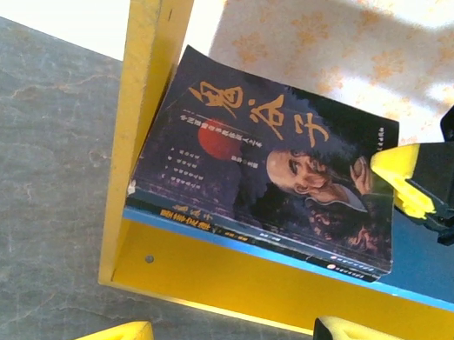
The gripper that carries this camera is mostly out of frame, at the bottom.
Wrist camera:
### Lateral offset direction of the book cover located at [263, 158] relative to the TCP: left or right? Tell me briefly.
From what I can see, right.

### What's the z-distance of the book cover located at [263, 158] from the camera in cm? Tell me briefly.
It's about 26.9 centimetres away.

